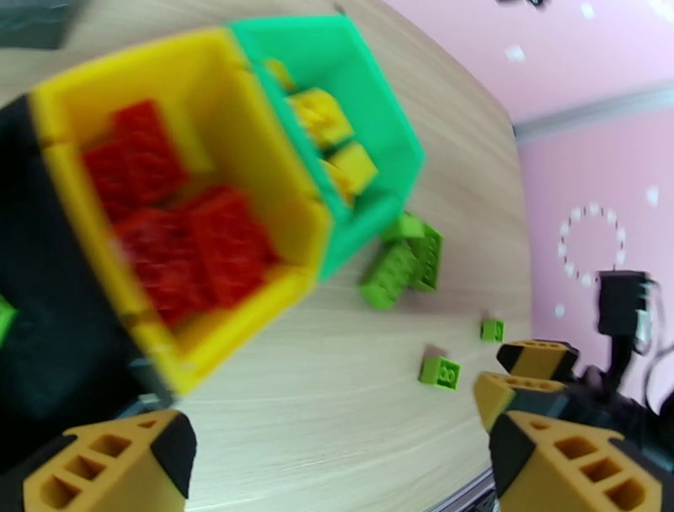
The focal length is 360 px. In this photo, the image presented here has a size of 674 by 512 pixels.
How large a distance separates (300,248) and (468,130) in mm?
420

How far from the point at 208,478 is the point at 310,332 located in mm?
144

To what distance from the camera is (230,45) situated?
0.168 metres

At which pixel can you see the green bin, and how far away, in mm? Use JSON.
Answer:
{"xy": [371, 220], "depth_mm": 276}

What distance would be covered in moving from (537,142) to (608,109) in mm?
214

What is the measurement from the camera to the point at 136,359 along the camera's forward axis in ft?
0.410

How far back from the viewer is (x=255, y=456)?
0.762ft

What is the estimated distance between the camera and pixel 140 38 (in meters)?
0.198

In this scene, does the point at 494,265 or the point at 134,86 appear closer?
the point at 134,86

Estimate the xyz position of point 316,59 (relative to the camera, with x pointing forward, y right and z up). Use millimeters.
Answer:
(268, -21, 174)

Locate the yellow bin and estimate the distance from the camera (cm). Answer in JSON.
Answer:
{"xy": [241, 333], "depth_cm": 20.1}

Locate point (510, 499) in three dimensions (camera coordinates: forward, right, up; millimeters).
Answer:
(74, 49, -68)

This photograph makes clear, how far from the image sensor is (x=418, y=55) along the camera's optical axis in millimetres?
448

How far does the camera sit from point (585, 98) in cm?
56.4

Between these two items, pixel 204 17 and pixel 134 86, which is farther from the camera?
pixel 204 17

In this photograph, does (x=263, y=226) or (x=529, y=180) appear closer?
(x=263, y=226)

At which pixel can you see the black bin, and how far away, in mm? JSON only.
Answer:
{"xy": [50, 338], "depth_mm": 151}

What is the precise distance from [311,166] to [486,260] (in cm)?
37.8

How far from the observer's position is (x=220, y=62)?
17.5 centimetres

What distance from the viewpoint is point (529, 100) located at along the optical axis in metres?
0.622
